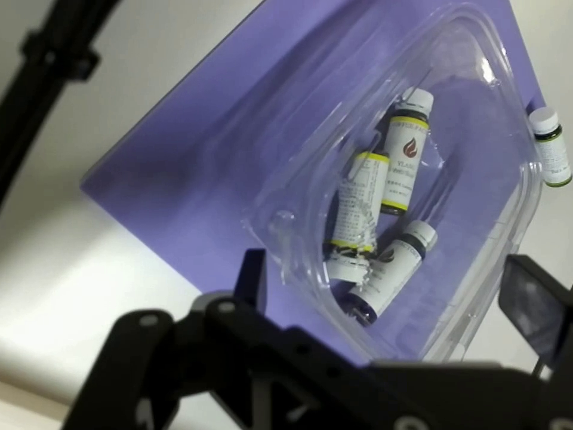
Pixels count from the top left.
> Which one's further back, the surface at (484, 186) or the surface at (509, 301)?
The surface at (484, 186).
> Would you say the purple mat at (159, 168) sits under 9 centimetres away from the camera? (Y/N)
N.
> So how far away from us is the surface at (368, 313) in this picture? (in centimetres) Round it. Don't use digits.
Twenty-seven centimetres.
> Does the surface at (327, 218) appear deeper in the image than the surface at (208, 117)? (Y/N)
Y.
> Which sits in front relative to the camera, the surface at (358, 170) or the surface at (153, 269)?
The surface at (153, 269).
